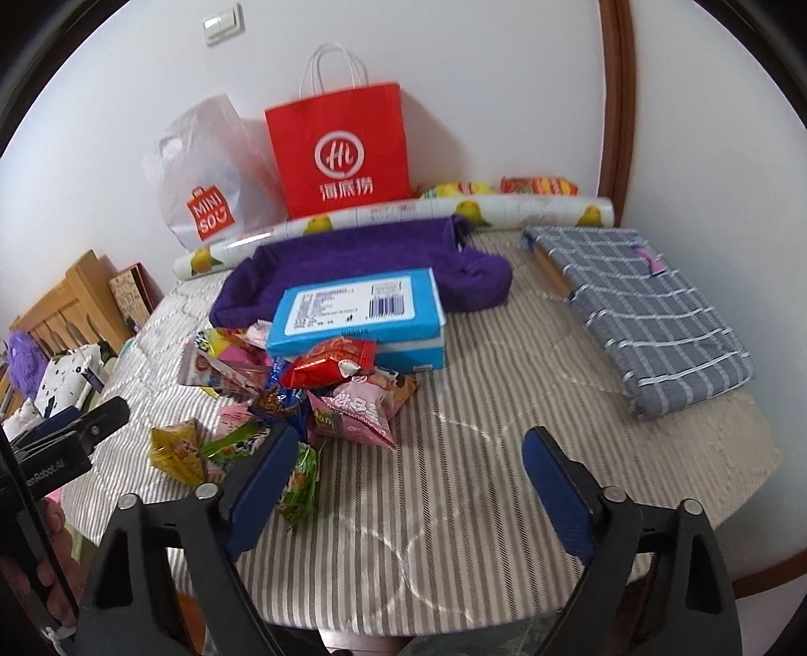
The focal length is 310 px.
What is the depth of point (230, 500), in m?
0.063
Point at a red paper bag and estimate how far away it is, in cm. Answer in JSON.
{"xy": [340, 144], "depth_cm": 43.1}
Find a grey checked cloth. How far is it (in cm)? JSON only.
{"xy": [676, 353], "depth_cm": 23.6}
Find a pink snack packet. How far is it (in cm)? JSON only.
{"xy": [351, 415], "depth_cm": 20.3}
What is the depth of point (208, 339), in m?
0.257
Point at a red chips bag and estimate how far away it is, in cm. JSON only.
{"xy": [334, 358], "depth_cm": 21.2}
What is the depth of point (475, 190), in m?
0.543
